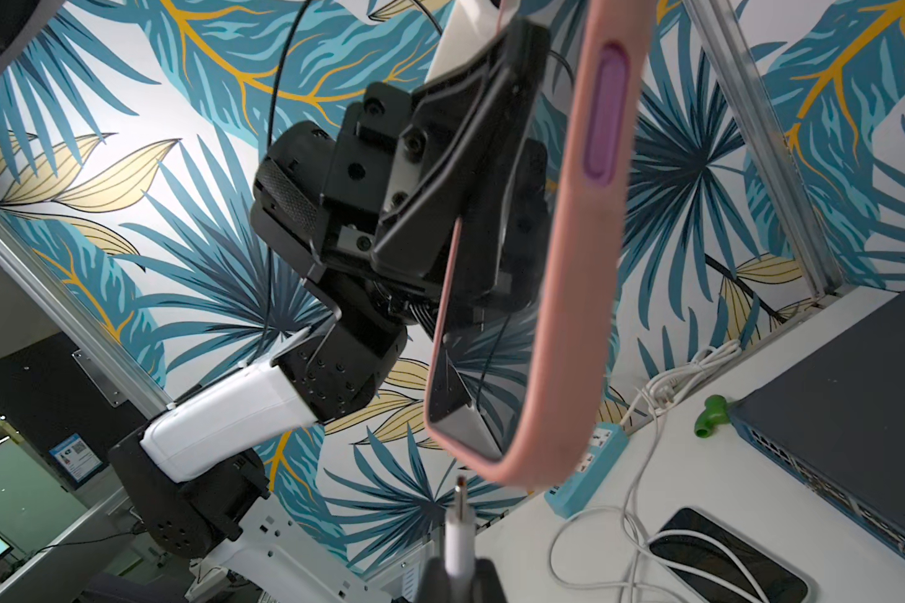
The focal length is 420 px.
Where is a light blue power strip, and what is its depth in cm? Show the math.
Pixel: (568, 498)
Opposite edges: (555, 512), (620, 427)
Size in the image = sqrt((620 - 555)**2 + (512 - 427)**2) = 107 px
Real size ~ 16.3 cm
Depth = focal length * real size / size in the image = 420 * 16.3 / 107 = 64.0 cm
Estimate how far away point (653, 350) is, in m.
0.723
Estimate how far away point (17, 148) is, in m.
0.608
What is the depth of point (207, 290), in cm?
67.2
